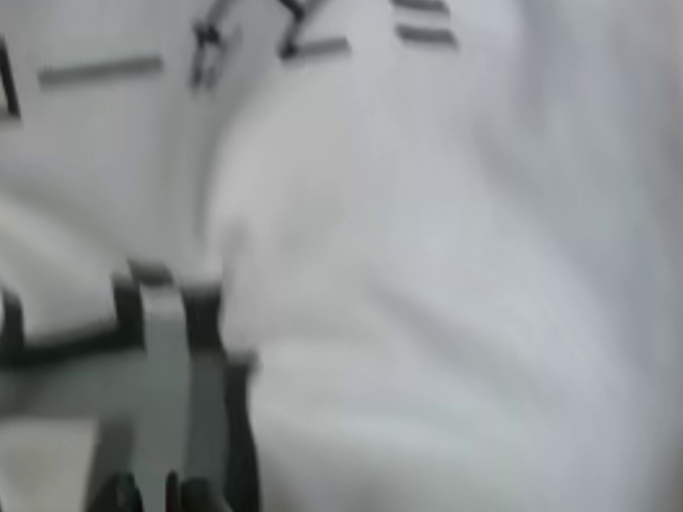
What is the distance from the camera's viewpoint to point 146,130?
0.440ft

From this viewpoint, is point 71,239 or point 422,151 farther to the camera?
point 422,151

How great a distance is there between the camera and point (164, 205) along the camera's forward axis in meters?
0.137

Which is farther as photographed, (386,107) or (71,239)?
(386,107)

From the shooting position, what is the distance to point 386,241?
15.0 centimetres

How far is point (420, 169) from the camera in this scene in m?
0.151

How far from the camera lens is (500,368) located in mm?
156

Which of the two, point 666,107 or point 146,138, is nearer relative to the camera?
point 146,138

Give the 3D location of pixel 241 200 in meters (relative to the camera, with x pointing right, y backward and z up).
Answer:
(-0.017, -0.145, 0.010)

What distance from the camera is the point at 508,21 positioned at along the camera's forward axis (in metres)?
0.153

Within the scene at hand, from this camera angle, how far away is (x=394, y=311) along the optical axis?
15.1cm

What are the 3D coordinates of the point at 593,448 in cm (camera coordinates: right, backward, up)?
(4.3, -16.0, -3.3)

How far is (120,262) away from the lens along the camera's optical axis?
131 millimetres

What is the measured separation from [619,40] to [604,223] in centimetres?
3.3

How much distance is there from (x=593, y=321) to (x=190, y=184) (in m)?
0.075

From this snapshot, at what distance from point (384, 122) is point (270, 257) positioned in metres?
0.030

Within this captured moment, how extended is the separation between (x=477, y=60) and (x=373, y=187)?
0.029m

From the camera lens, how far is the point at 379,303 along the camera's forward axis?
150 mm

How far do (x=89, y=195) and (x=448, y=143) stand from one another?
0.063m

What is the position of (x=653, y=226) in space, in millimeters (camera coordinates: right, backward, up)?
(54, -162, 6)

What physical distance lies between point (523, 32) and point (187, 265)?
0.237 ft
